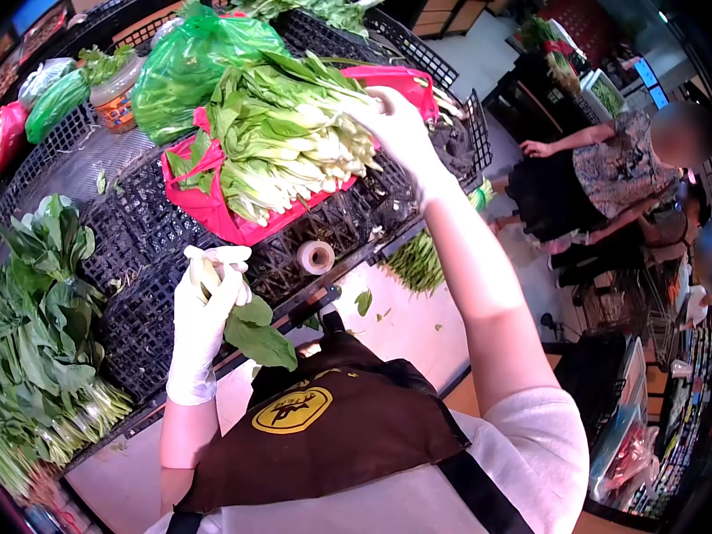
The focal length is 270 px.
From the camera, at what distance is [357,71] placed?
47.0cm

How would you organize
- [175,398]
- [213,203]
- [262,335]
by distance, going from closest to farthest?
[175,398], [262,335], [213,203]

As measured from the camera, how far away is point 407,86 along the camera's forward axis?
0.522m

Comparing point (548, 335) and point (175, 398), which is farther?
point (548, 335)

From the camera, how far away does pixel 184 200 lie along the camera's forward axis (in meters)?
0.390

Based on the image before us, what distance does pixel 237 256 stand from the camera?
24.2 centimetres

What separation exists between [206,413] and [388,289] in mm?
1203

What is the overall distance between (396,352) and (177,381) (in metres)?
1.218

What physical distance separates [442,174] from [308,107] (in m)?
0.203

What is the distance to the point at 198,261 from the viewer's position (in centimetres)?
18.6

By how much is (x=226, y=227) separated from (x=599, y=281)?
9.231ft

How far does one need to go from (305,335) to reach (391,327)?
1.403 feet

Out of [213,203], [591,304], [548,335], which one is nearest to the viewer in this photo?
[213,203]

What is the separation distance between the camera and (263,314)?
0.285m

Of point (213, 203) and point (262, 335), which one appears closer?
point (262, 335)

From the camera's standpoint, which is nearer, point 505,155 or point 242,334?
point 242,334

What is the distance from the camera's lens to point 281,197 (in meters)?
0.395

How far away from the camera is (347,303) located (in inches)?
52.83

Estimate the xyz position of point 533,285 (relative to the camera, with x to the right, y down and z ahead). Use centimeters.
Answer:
(135.2, 14.1, 176.1)

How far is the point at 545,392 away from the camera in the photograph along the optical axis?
7.14 inches

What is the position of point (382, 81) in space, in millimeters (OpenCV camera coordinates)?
(64, -421, 519)

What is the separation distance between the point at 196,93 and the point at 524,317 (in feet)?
1.837

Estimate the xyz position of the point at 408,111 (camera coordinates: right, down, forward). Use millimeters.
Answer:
(63, -184, 283)
